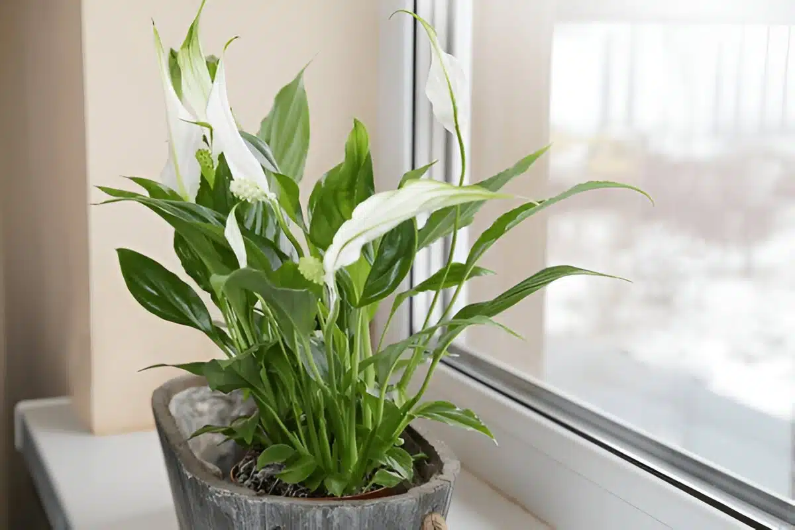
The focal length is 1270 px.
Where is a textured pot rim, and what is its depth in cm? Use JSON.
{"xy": [230, 487], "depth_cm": 73.7}
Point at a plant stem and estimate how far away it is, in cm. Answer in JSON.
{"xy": [453, 242], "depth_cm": 72.0}
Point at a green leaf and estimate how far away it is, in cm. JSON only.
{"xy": [530, 211], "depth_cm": 71.7}
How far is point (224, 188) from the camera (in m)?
0.74
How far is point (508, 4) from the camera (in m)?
1.03
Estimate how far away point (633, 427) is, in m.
0.88
